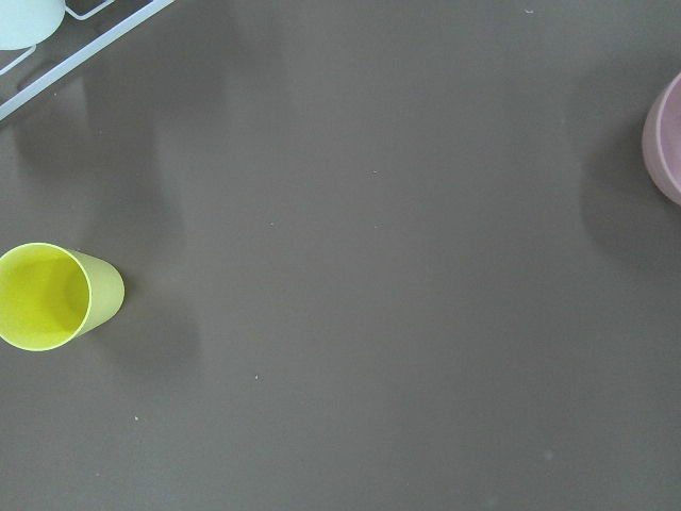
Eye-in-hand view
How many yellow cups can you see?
One yellow cup.
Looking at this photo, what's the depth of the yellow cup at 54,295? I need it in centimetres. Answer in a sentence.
The distance from the camera to the yellow cup at 54,295 is 41.2 centimetres.
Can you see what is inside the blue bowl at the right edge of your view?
The bowl-like object at the right edge is pink, not blue, and no contents are visible in the part I can see.
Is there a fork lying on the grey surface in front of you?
No, I don't see a fork on the surface.
